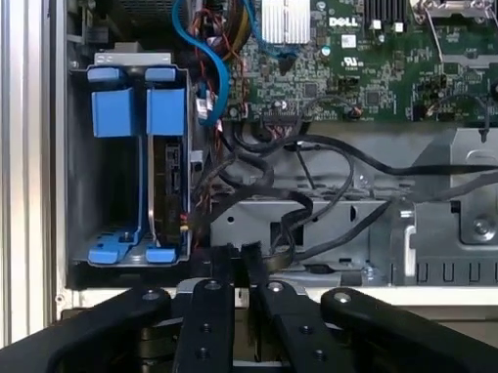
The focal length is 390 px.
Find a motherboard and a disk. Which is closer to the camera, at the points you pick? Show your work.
Motherboard: pixel (331, 51), depth ~ 35.6 cm
Disk: pixel (172, 173), depth ~ 22.6 cm
Comparison: 22.6 < 35.6
Closer: disk
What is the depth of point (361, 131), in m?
0.37
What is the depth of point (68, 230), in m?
0.22
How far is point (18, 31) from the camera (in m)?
0.37
